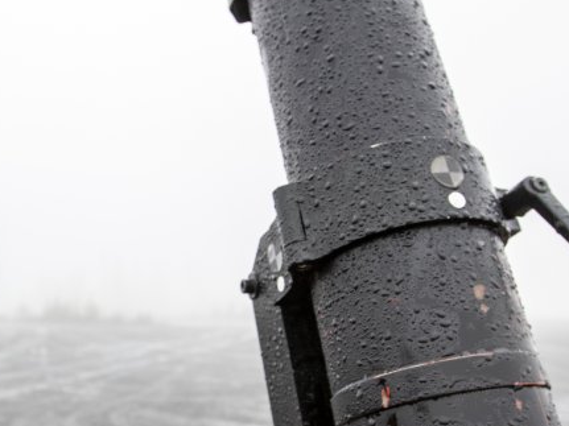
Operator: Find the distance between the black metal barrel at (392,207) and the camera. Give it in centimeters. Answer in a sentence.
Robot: It's roughly 65.3 cm from the lens.
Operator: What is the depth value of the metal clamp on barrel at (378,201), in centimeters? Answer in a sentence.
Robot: The metal clamp on barrel at (378,201) sits about 65.9 cm away.
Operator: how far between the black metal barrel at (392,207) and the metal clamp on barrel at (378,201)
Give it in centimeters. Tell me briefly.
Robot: roughly 1.3 cm
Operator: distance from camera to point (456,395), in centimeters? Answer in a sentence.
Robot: It's 60.5 cm away.
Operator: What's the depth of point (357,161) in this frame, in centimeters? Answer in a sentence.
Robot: Point (357,161) sits about 67.6 cm away.
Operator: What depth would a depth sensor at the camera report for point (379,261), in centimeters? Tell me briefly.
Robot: 65.6 cm, roughly.
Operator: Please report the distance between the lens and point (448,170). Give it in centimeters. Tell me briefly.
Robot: Roughly 66.4 cm from the viewpoint.
